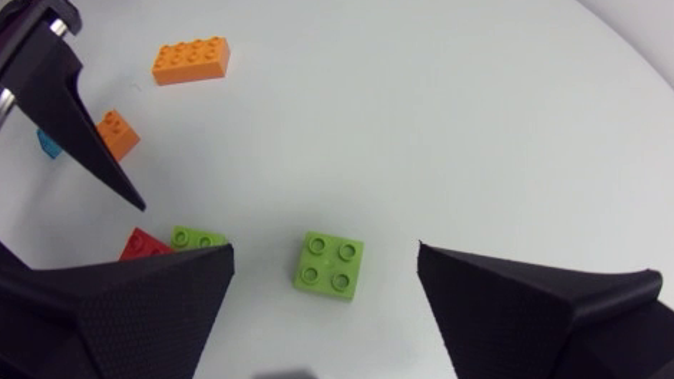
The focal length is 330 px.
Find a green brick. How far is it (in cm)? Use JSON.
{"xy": [331, 254], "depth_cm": 16.5}
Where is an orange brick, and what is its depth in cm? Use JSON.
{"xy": [188, 62], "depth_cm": 23.8}
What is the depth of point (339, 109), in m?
0.234
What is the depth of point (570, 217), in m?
0.189
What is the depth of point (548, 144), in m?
0.219
